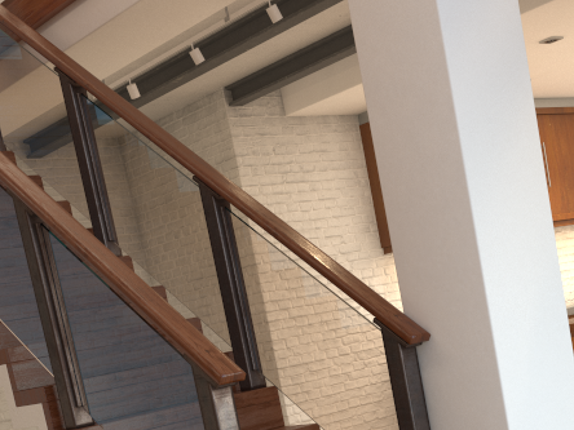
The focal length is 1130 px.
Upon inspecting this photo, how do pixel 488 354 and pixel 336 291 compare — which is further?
pixel 336 291

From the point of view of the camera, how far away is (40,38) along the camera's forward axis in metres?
6.37

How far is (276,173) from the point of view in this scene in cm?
921

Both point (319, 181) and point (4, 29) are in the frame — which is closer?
point (4, 29)

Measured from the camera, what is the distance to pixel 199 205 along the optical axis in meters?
5.38

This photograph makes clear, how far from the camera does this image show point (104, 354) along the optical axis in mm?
4404

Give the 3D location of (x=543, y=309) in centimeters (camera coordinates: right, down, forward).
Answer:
(98, 35, 431)

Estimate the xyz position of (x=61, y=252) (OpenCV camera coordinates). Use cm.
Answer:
(-87, 15, 456)

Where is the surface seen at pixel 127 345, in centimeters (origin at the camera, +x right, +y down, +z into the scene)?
(-60, 48, 426)

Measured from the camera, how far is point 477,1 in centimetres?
437

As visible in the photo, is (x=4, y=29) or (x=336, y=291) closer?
(x=4, y=29)

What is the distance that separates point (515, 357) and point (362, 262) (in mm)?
5433

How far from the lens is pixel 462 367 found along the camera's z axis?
13.9 feet

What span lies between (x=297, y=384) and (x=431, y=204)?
3.60 feet

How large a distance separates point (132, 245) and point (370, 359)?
1.76 m

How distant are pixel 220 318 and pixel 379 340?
107 cm

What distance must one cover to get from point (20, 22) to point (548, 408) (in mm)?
3707

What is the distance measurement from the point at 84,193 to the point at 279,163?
10.7 ft

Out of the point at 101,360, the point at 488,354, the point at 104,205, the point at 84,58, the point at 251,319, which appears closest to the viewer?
the point at 488,354

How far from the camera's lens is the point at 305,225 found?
9287mm

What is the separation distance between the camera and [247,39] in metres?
7.32

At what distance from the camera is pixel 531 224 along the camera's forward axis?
435cm

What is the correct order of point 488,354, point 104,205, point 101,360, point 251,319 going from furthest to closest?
point 104,205
point 251,319
point 101,360
point 488,354
